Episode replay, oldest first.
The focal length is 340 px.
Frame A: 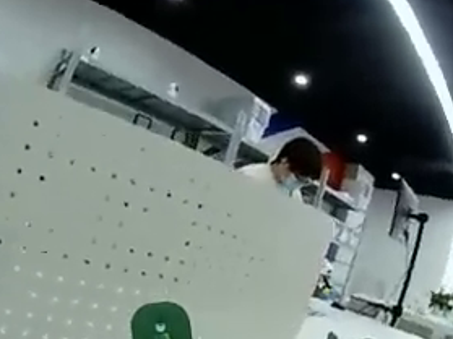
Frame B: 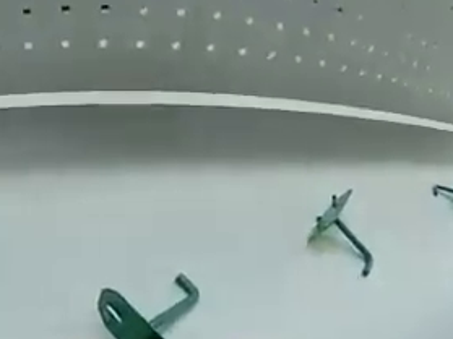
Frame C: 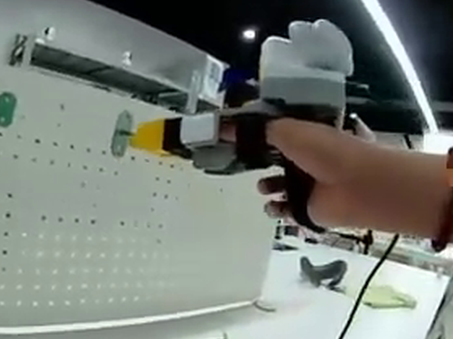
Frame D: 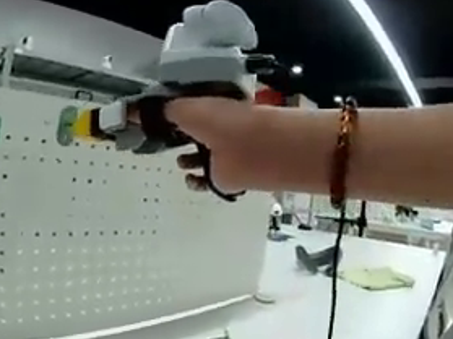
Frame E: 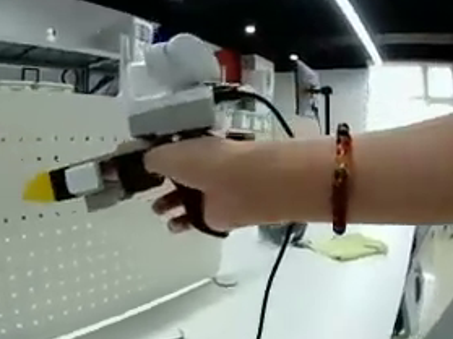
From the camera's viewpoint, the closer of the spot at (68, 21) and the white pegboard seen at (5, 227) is the white pegboard seen at (5, 227).
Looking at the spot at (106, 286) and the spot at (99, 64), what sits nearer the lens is the spot at (106, 286).
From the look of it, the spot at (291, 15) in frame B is 25 cm from the camera.
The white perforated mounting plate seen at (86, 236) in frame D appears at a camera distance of 47 cm.
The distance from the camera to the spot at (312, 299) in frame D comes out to 82 cm.
